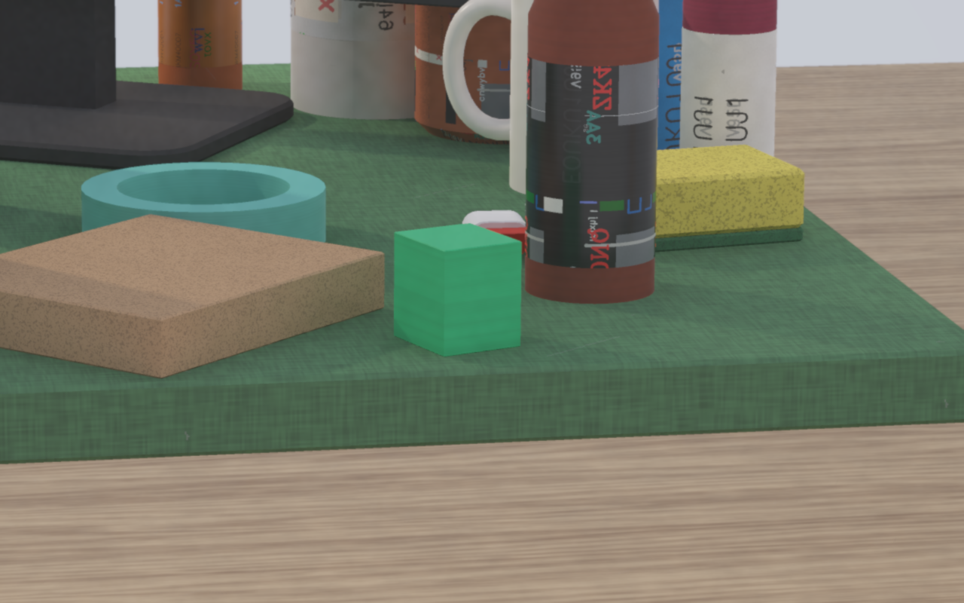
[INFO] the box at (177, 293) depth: 1.61 metres.
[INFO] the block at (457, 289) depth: 1.61 metres.
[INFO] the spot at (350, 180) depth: 1.94 metres.
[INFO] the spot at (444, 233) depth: 1.63 metres.
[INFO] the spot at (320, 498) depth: 4.20 metres.
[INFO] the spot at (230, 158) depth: 1.99 metres.
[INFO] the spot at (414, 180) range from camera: 1.94 metres.
